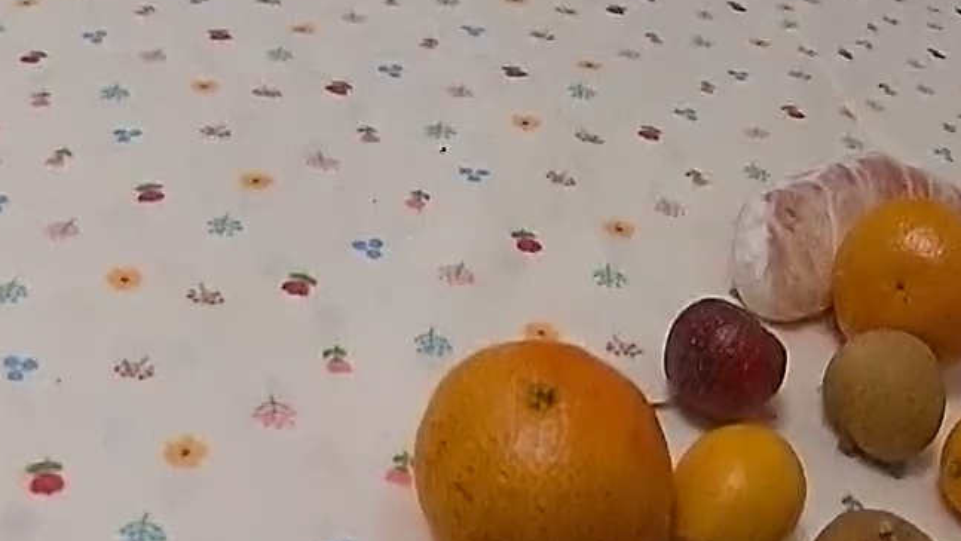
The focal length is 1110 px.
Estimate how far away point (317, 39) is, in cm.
31.5
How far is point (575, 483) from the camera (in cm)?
16.3
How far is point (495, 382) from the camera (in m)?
0.170
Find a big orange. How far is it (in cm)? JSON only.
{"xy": [542, 462], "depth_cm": 16.3}
